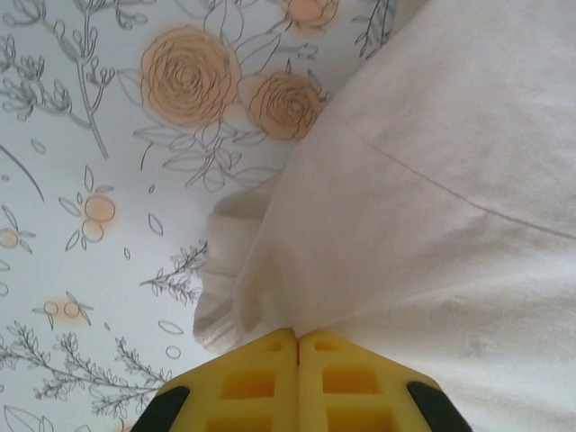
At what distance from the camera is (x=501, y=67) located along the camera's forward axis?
13.8cm

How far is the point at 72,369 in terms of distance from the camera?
154 mm

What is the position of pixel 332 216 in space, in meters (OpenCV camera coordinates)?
(0.016, 0.000, 0.138)

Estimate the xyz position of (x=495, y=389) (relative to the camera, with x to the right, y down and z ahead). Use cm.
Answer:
(8.3, 7.0, 14.1)

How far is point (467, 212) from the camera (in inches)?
5.55

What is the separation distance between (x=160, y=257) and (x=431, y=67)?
0.14 metres

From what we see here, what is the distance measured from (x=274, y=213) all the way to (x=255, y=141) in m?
0.03

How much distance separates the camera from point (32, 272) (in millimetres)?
149

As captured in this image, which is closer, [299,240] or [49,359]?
[299,240]

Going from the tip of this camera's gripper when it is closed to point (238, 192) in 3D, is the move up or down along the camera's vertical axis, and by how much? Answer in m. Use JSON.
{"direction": "up", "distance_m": 0.044}

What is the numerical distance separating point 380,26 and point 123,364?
178 mm

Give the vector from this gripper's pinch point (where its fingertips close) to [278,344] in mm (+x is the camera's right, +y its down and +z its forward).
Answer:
(-5, -4, -12)

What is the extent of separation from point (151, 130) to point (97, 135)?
23mm

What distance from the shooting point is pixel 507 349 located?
13.8 centimetres

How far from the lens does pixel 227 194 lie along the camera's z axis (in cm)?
14.5

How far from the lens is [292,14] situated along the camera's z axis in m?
0.14

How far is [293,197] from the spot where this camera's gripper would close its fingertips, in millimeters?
60

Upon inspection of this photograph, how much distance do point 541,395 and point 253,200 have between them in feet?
0.46

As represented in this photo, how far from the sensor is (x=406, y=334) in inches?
5.33

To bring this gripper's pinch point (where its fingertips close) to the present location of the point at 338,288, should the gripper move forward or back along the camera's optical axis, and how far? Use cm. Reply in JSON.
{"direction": "forward", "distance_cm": 3.7}

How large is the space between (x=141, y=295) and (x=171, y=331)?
20 mm

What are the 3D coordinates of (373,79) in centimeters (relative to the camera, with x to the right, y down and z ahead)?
(3.3, -5.4, 13.7)

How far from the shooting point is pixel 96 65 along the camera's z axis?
14.0 cm
